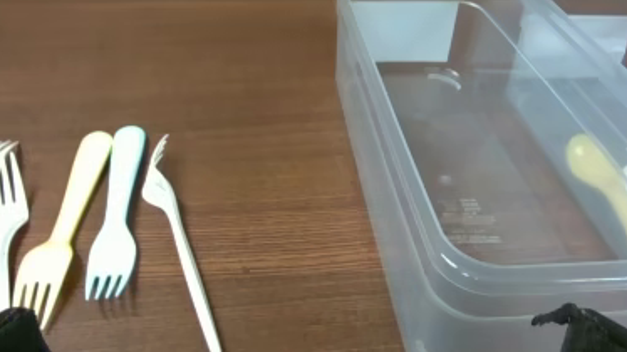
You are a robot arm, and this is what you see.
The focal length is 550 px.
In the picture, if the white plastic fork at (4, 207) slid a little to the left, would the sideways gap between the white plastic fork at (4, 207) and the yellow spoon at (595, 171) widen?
Yes
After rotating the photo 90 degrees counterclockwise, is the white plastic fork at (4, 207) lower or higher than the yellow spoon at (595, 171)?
Lower
